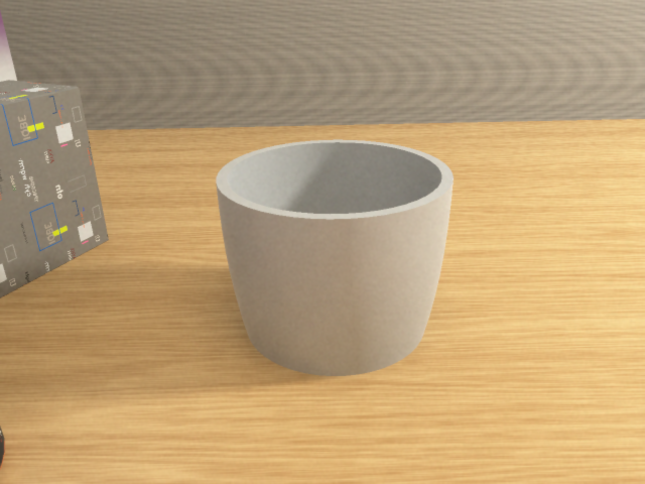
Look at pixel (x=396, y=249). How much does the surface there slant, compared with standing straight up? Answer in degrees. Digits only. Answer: 2
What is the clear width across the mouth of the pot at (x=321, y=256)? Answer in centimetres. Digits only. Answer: 10
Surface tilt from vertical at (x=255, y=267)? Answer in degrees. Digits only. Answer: 4
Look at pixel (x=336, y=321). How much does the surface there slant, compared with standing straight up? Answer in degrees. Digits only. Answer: 7
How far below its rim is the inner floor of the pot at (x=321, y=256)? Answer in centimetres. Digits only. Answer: 8
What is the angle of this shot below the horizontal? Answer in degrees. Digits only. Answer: 26
